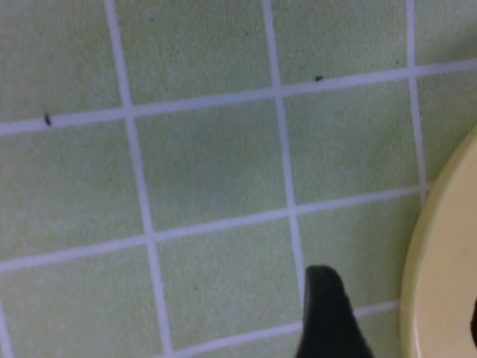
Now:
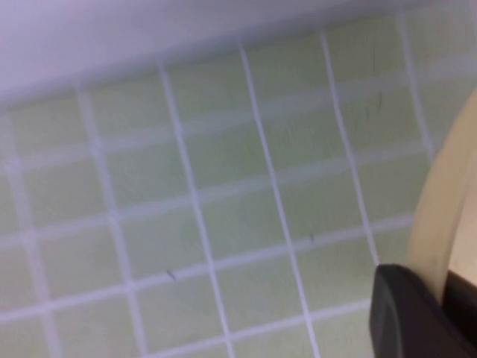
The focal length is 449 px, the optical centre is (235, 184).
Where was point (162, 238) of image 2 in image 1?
[21, 12]
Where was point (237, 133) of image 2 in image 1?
out of view
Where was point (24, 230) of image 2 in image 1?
out of view
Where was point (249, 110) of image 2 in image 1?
out of view
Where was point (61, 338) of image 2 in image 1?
out of view
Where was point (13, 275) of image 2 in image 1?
out of view
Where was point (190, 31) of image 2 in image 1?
out of view
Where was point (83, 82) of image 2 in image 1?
out of view
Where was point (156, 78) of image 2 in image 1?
out of view
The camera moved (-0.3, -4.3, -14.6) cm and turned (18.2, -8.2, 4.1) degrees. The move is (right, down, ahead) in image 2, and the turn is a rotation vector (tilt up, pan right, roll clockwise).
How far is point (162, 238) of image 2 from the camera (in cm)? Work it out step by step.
Same point in image 1: (21, 12)
Lens distortion: small
Without the rotation = (21, 12) rotated by (-18.2, 8.2, -4.1) degrees = (100, 179)
Parallax in x = 100 - 162 = -62 px
Pixels from centre = 100 - 235 = -135 px
Depth = (focal length × move right - pixels from centre × move ahead) / parallax = (449 × (-0.3) - (-135) × (-14.6)) / (-62) = (-134.7 - 1971) / (-62) = -2105.7 / (-62) = 34.0 cm
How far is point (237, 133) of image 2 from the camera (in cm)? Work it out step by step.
Same point in image 1: out of view, so can't triangulate
Estimated depth ≈ 35.6 cm
